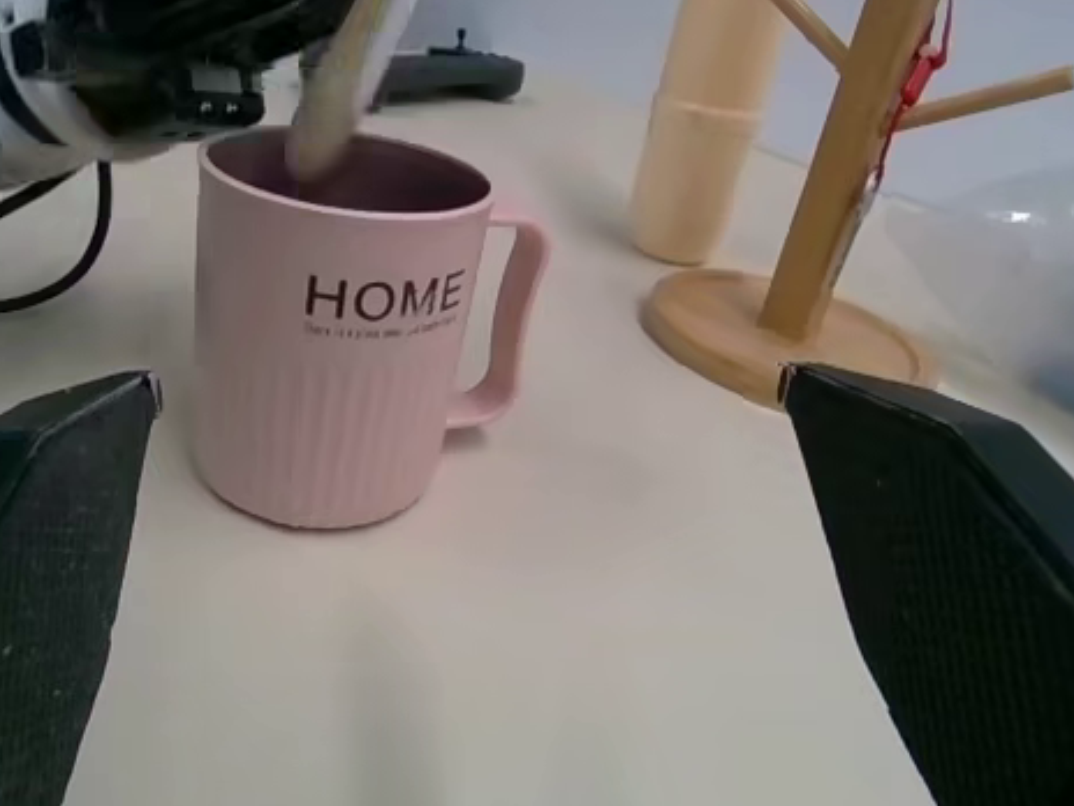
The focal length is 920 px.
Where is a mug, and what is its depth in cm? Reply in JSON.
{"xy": [332, 295], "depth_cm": 22.5}
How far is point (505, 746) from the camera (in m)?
0.203
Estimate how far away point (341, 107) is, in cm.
23.6
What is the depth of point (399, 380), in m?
0.241
